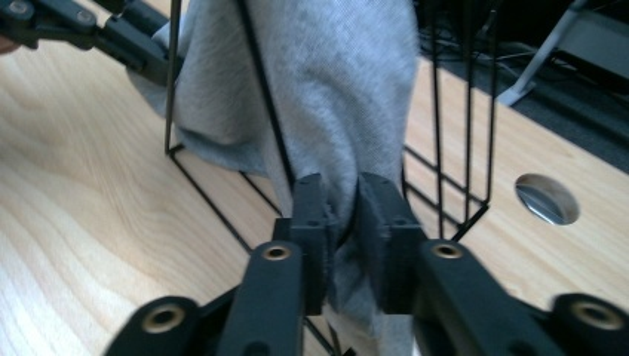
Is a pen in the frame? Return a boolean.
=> false
From where this photo was taken, how far away is pixel (x=160, y=123)?
=> Along the camera's viewing axis, pixel (x=160, y=123) is 26.8 centimetres out.
Pixel (x=27, y=171) or the cloth at pixel (x=349, y=95): which one is nearer the camera? Answer "n/a" if you can't see it.
=> Comparing pixel (x=27, y=171) and the cloth at pixel (x=349, y=95), the smaller distance from the camera belongs to the cloth at pixel (x=349, y=95).
